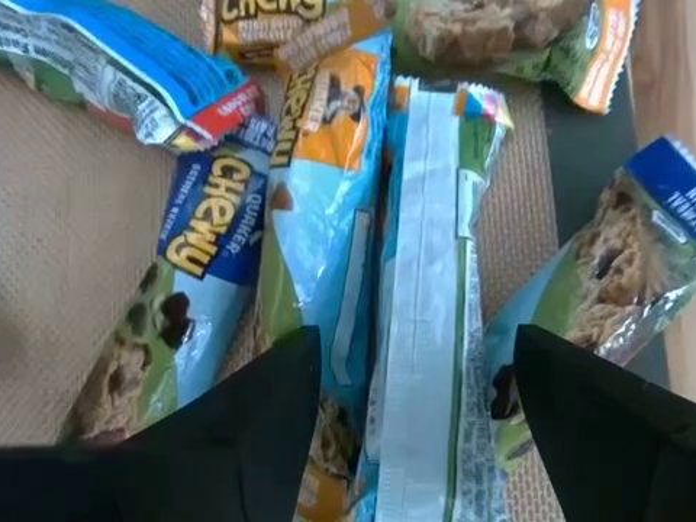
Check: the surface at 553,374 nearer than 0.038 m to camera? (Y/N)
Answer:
N
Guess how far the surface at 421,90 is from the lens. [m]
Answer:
Measured from the camera, the surface at 421,90 is 0.126 m away.
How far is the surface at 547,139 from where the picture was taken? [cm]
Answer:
The surface at 547,139 is at a depth of 13.5 cm.
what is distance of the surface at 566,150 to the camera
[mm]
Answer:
The camera sees the surface at 566,150 at a depth of 134 mm.
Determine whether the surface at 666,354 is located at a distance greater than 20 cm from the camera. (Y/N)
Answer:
N
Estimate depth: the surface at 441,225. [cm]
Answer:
The range from the camera to the surface at 441,225 is 10.6 cm.
